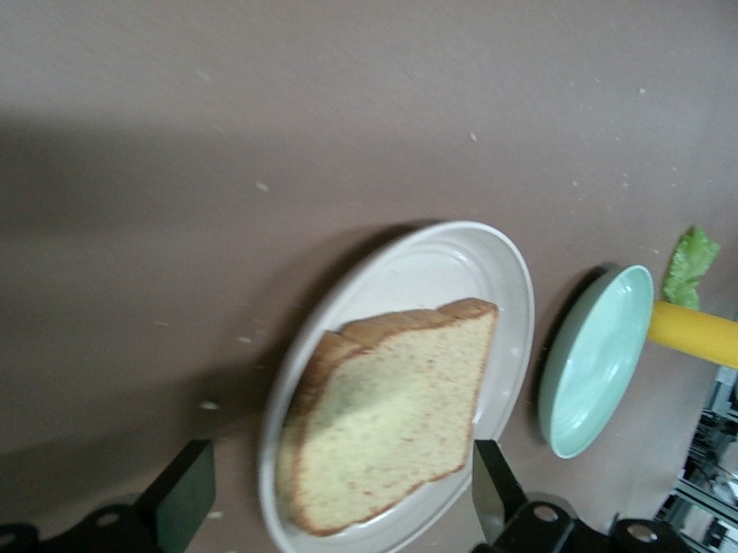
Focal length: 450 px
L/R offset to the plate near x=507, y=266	3.6 inches right
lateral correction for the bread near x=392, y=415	Right
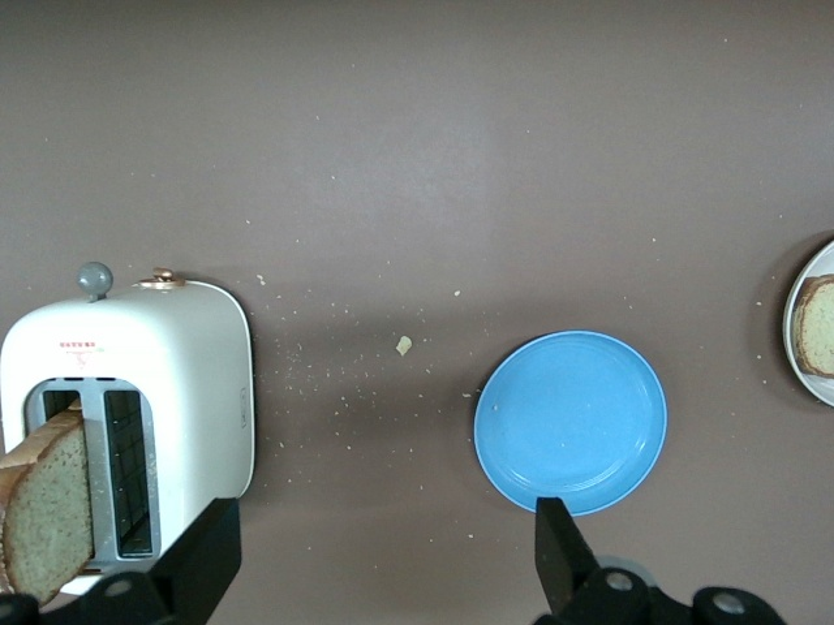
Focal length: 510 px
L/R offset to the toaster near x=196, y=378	6.2 inches left
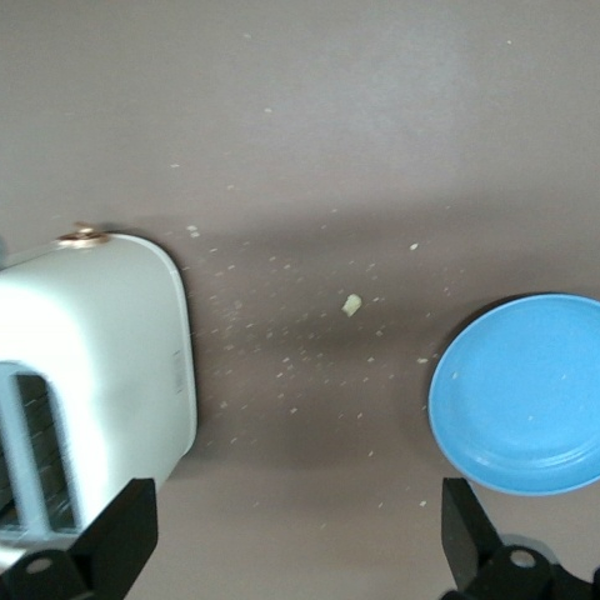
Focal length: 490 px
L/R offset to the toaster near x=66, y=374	6.1 inches left
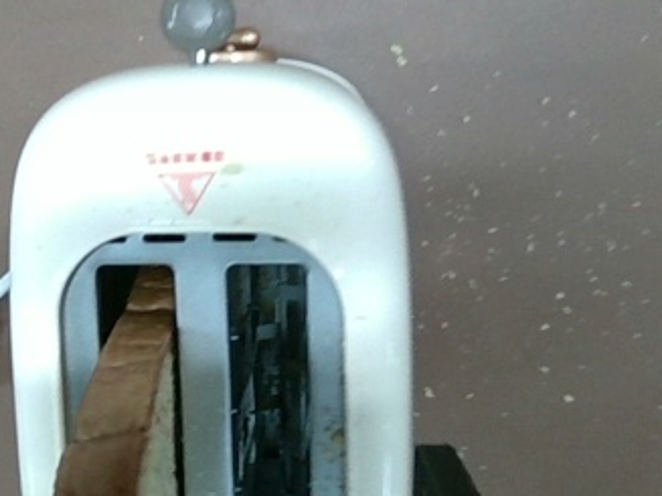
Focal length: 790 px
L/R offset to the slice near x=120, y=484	0.7 inches left
